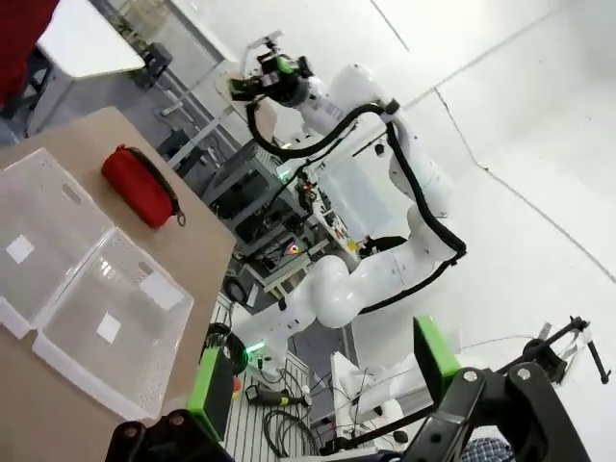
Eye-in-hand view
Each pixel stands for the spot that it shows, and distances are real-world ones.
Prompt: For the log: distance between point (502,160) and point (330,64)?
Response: 2.70 meters

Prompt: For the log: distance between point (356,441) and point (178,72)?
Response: 4.24 meters

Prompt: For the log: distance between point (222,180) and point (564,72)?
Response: 5.25 meters

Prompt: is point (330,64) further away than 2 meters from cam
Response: yes

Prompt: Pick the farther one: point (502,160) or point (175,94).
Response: point (502,160)

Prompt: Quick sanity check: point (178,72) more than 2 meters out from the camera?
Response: yes

